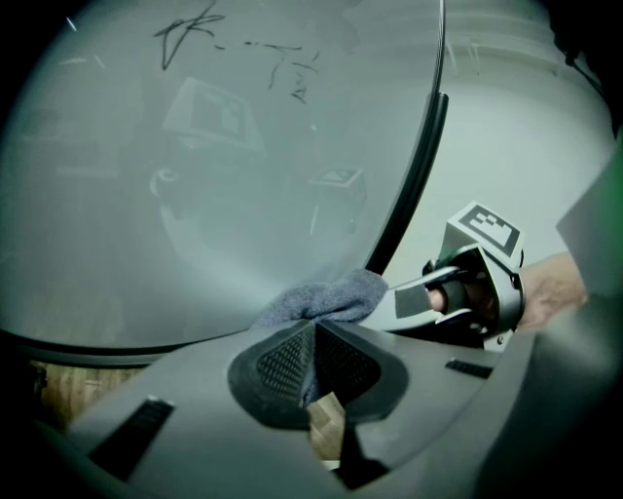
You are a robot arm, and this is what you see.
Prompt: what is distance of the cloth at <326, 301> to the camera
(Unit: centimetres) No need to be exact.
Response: 11cm

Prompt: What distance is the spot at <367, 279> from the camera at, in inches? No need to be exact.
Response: 4in

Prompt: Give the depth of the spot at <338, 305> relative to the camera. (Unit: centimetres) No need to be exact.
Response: 11cm

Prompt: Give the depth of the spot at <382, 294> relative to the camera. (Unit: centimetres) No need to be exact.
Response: 11cm

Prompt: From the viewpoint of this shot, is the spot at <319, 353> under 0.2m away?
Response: Yes

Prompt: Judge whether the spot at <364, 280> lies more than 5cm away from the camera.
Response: Yes

